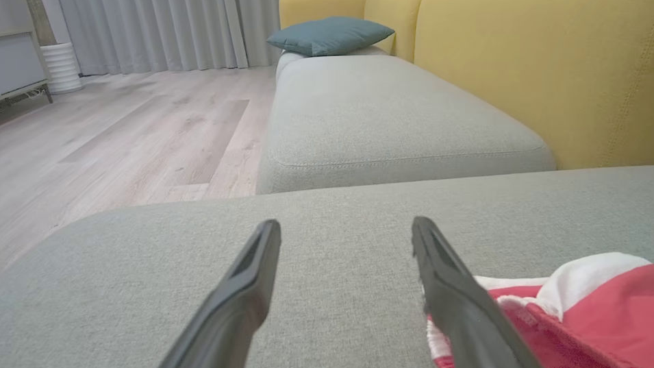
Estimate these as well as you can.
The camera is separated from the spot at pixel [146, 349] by 0.2 m.
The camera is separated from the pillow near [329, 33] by 1.6 m.
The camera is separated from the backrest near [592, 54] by 0.6 m.
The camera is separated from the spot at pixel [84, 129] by 1.9 m.
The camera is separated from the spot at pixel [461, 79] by 1.1 m.
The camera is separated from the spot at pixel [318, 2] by 2.6 m.
